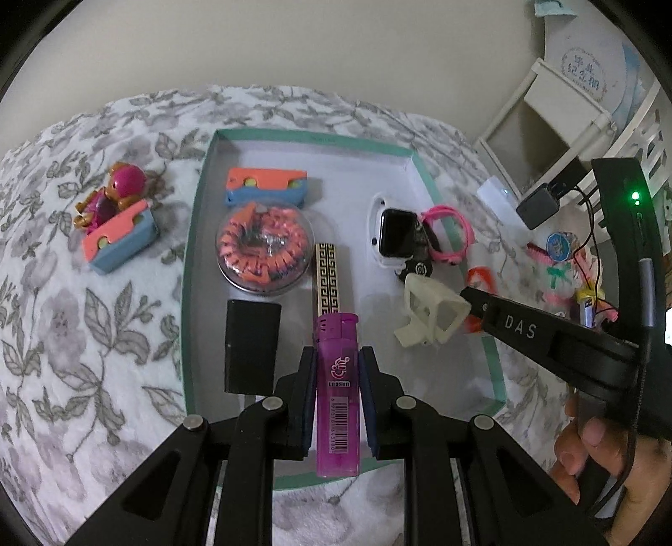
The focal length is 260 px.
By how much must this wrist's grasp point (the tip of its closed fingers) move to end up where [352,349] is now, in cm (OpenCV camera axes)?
(0.9, -0.6, -1.0)

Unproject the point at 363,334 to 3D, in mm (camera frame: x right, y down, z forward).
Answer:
(21, 35, 192)

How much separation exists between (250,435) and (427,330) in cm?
14.0

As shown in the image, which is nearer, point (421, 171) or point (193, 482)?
point (193, 482)

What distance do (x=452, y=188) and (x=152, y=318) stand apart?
377mm

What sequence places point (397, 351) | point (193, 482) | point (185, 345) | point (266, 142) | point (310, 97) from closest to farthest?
point (193, 482) < point (185, 345) < point (397, 351) < point (266, 142) < point (310, 97)

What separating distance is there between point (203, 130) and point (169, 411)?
293 mm

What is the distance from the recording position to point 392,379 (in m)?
0.095

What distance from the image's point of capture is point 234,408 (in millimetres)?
146

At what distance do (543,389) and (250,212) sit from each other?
0.374 meters

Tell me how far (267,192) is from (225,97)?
0.243 meters

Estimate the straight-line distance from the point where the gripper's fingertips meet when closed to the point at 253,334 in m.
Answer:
0.044

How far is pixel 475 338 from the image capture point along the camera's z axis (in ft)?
0.699

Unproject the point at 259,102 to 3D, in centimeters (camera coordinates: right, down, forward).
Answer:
(-10.8, -26.8, 28.9)

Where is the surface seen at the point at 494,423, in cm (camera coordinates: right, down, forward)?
(5.1, 4.2, 6.2)

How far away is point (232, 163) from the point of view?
8.85 inches

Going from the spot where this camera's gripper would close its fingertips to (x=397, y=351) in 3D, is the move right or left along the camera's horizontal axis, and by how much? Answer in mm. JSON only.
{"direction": "right", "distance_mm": 49}

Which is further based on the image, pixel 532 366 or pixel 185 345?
pixel 532 366

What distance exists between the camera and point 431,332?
6.53 inches

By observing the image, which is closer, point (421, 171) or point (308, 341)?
point (308, 341)

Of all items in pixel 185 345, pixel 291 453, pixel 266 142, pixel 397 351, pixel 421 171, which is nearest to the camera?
pixel 291 453

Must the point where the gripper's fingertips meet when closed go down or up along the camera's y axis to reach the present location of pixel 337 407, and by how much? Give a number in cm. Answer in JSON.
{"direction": "down", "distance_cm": 1.9}

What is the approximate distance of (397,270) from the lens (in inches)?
8.58

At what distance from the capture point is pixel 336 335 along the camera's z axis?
0.124m

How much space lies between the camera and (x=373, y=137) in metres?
0.310

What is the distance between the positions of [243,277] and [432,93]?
501mm

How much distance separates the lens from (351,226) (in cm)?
23.1
